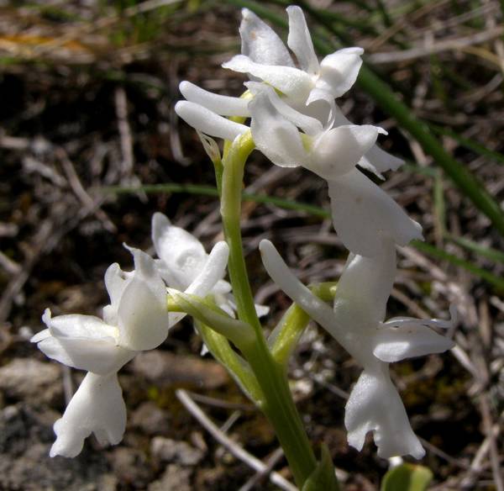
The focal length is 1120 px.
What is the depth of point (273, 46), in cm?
13.2
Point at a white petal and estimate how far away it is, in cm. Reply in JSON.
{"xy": [143, 307], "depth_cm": 11.8}
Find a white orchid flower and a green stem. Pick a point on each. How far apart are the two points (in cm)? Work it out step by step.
White orchid flower: pixel (281, 60), depth ≈ 13.1 cm
Green stem: pixel (246, 314), depth ≈ 12.7 cm
Offset in the image plane ≈ 3.0 cm
Depth offset = 13.1 - 12.7 = 0.4 cm
Distance = √(offset in the image plane² + depth offset²) = √(3.0² + 0.4²) = 3.0 cm
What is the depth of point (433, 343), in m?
0.122
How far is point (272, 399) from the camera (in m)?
0.128
